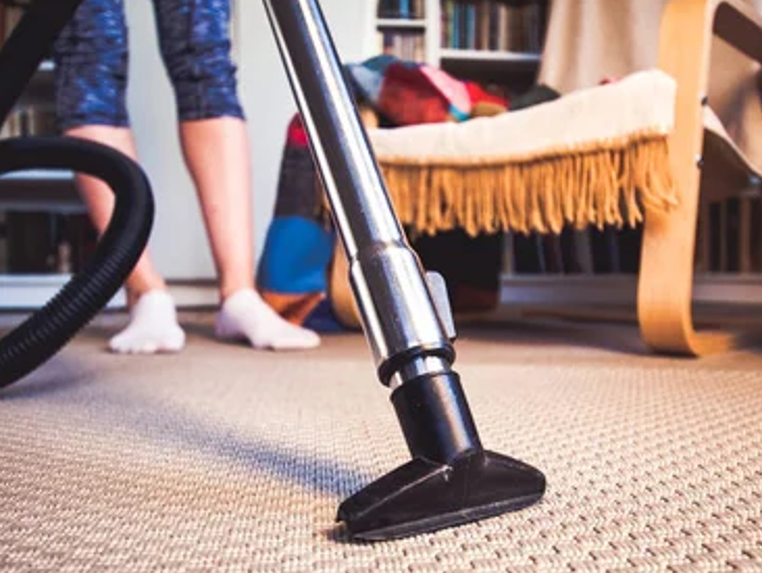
Give me the depth of the cream fringed throw @ (538, 163).
A. 10.6 feet
B. 5.2 feet
=> B.
Width of the white sock @ (261, 324) please.
A. 1.2 feet
B. 0.5 feet
C. 0.7 feet
D. 0.3 feet
=> D.
Find the distance between the bench wooden leg @ (683, 215) and the camera.
A. 2.8 feet
B. 4.7 feet
=> B.
